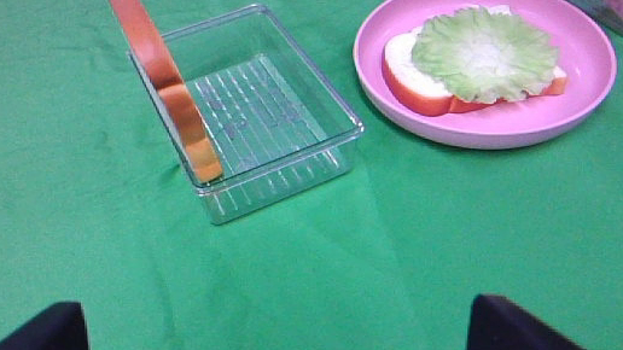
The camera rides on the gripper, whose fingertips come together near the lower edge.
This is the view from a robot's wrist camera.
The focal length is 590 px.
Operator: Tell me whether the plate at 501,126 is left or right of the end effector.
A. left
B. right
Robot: B.
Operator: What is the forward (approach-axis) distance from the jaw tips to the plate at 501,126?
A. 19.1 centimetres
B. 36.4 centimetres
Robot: B.
